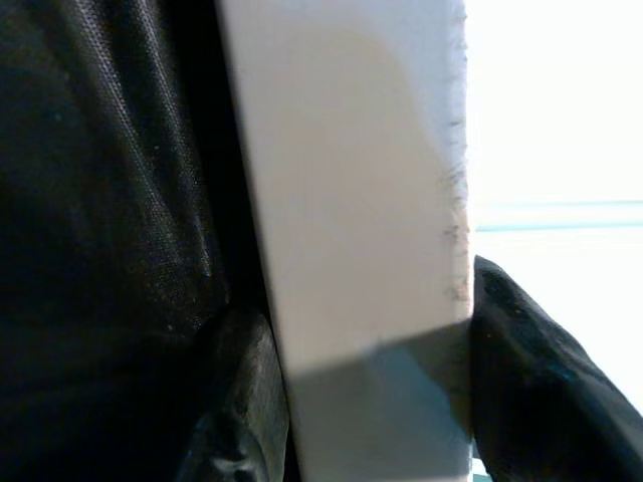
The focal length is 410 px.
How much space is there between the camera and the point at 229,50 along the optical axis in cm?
6.3

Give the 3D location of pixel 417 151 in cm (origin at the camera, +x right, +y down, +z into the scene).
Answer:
(1.5, -1.3, 6.4)

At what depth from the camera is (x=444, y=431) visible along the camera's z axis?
0.077 metres

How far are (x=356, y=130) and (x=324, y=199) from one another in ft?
0.041

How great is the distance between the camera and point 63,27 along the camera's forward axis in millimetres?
62

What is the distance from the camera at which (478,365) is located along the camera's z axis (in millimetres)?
70

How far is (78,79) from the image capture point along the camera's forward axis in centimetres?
6.6

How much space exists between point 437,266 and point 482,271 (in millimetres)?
14

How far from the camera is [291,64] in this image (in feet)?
0.207

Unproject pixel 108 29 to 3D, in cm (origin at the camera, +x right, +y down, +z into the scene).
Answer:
(-3.3, -3.2, 6.4)

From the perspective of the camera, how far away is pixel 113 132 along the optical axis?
0.232 ft

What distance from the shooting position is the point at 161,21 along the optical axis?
0.211 ft

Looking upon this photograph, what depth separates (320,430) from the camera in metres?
0.081

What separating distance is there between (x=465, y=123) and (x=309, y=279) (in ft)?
0.119

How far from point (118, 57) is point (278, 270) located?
0.044m

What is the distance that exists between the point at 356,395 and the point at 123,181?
5.8 centimetres

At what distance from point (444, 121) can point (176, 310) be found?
6.1cm

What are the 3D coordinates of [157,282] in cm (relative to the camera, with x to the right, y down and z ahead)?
(-3.2, 0.9, 8.0)
